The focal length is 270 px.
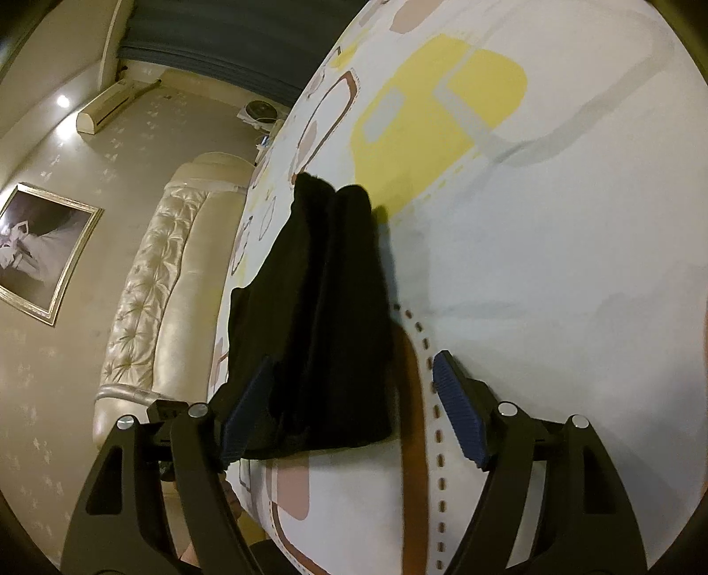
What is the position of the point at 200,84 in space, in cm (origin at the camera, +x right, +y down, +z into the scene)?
(-169.2, -221.2, 202.4)

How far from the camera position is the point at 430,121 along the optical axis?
6.57 inches

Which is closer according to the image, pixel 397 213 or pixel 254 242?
pixel 397 213

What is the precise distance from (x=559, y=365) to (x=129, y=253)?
1.86 m

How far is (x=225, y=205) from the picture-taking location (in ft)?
4.60

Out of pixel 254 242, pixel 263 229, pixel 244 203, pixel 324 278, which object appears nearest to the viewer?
pixel 324 278

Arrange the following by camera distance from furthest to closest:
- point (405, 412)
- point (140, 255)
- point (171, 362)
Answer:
point (140, 255)
point (171, 362)
point (405, 412)

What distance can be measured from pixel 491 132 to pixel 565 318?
0.10 meters

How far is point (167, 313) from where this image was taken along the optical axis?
1022mm

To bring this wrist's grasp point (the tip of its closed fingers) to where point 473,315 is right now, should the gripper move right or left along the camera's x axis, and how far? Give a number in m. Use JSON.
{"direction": "right", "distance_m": 0.051}

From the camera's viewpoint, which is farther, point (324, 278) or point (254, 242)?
point (254, 242)

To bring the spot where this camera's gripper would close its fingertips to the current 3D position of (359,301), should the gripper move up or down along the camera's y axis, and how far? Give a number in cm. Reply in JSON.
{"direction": "up", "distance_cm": 2.7}

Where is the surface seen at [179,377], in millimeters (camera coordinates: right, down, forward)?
(-709, 380, 898)

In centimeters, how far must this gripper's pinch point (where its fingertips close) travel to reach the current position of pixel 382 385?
2.2

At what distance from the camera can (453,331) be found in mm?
117

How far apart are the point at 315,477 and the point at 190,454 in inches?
6.64

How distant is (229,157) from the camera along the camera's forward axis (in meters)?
1.61

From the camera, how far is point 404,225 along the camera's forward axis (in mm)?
168

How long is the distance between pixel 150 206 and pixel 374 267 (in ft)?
6.42

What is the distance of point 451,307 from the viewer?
0.398ft

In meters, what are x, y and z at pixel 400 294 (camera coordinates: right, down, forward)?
(0.027, 0.006, 0.155)

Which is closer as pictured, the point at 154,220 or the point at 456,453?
the point at 456,453

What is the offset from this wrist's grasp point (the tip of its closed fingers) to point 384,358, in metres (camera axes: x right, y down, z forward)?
(0.016, 0.004, 0.014)

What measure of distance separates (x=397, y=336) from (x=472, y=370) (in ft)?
0.18

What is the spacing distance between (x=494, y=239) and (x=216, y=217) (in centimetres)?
152.8

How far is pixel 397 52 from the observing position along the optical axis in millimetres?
257

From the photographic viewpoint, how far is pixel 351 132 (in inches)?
11.92
